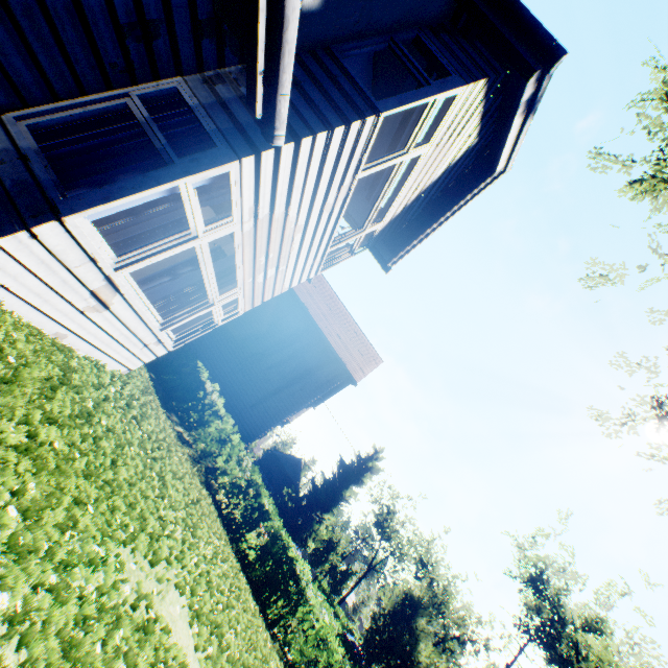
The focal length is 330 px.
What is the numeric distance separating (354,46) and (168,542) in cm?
709

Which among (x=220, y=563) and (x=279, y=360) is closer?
(x=220, y=563)

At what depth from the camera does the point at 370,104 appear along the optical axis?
402cm

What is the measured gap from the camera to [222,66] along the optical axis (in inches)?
143

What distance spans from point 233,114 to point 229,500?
11.1m

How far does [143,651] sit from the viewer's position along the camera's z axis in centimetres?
274

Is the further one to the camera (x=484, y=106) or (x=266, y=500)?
(x=266, y=500)

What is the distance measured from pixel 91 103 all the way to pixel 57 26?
0.60 m

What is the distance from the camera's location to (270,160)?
3588 millimetres

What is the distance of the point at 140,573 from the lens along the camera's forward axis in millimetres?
3568

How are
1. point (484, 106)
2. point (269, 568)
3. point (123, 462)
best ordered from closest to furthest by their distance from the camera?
1. point (123, 462)
2. point (484, 106)
3. point (269, 568)

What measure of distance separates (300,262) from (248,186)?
2.83 meters

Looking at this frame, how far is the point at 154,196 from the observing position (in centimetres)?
324

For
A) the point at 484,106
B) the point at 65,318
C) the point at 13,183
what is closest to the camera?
the point at 13,183

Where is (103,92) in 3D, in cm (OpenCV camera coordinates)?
(-219, -230, 318)

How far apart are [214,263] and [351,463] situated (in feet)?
113

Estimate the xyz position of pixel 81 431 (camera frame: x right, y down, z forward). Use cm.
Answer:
(-262, 101, 347)

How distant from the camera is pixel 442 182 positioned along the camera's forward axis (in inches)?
291

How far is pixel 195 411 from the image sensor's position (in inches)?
420

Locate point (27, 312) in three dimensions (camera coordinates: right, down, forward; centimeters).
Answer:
(-313, -22, 341)

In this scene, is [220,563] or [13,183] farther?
[220,563]

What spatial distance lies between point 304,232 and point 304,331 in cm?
1133

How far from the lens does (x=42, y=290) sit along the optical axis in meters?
3.27
